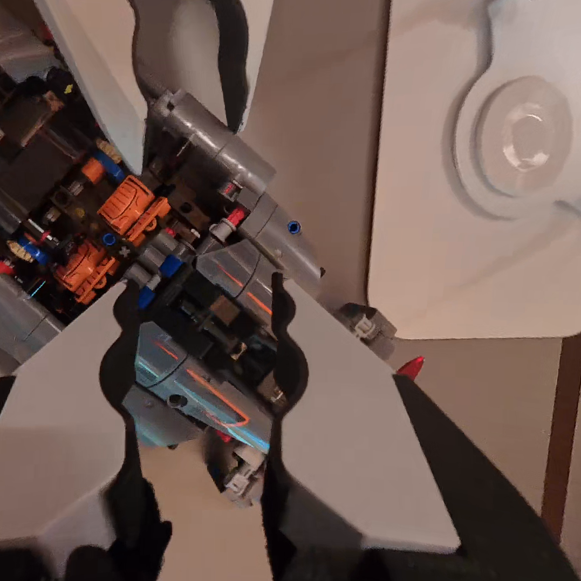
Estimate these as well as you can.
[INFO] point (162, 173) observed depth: 7.0 inches
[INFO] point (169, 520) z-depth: 8.8 inches
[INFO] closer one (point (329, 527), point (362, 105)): point (329, 527)
